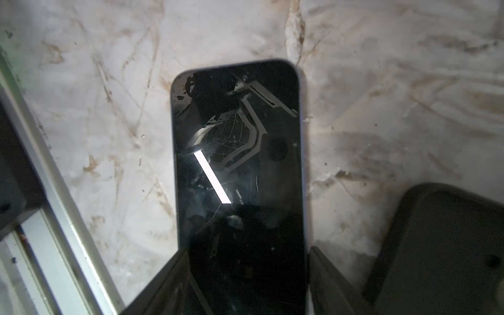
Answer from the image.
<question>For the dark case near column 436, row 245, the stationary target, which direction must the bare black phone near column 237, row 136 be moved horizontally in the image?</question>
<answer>right</answer>
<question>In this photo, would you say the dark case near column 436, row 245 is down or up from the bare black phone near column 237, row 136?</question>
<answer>down</answer>
